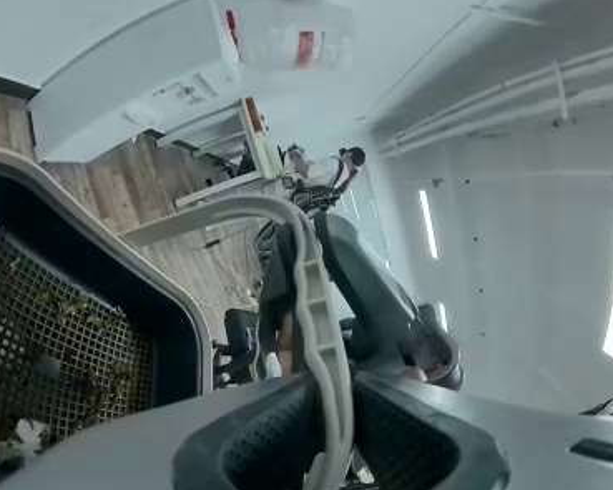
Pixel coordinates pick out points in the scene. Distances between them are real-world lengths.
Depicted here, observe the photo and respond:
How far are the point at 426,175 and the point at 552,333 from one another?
281.8 cm

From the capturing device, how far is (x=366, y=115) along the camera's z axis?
2799 millimetres

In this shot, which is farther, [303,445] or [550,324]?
[550,324]

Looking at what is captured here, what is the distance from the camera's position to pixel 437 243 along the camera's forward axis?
364.9 cm

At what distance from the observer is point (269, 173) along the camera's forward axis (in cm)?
186.0

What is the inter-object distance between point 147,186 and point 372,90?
78.78 inches

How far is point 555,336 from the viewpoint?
2037mm

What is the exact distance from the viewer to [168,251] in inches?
60.75

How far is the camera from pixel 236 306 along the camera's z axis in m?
2.270

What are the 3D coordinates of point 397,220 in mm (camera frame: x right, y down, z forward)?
(1535, -431, 4054)

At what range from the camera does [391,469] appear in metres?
0.071

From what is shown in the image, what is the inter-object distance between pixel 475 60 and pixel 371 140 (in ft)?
7.425

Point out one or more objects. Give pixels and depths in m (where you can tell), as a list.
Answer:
- basket (9, 331)
- handle (321, 331): 0.105 m

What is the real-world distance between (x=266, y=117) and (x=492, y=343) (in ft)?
14.457

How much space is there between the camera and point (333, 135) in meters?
3.428

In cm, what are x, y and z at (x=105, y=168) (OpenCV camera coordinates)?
(-107.2, -41.2, 113.4)

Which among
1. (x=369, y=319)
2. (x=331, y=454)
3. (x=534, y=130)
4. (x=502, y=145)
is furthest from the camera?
(x=502, y=145)
